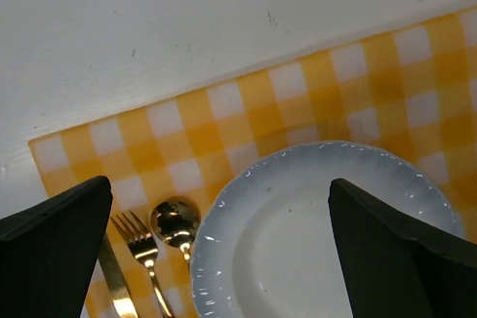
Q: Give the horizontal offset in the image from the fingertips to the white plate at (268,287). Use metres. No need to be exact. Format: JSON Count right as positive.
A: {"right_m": 0.04}
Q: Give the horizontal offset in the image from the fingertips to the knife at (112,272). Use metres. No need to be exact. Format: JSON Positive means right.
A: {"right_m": -0.10}
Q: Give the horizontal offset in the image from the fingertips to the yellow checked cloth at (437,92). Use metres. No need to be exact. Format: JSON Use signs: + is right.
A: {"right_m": 0.16}
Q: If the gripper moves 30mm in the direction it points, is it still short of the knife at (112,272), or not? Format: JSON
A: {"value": true}
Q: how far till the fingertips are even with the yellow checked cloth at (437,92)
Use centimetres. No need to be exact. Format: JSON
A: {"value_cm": 14}
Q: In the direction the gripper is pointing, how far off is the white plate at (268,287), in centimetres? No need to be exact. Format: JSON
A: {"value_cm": 3}
